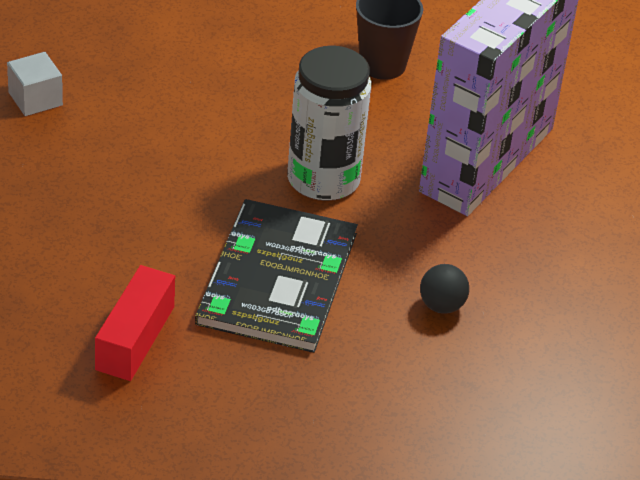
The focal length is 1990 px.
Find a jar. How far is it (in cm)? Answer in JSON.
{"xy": [329, 122], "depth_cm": 196.9}
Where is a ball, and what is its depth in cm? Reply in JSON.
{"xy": [444, 288], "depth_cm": 191.0}
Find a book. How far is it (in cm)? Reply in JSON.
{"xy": [277, 275], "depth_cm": 194.6}
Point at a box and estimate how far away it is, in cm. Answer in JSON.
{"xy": [493, 95], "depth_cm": 194.9}
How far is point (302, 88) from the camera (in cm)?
196.7
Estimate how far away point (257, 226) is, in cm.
199.4
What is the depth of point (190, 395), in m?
1.843
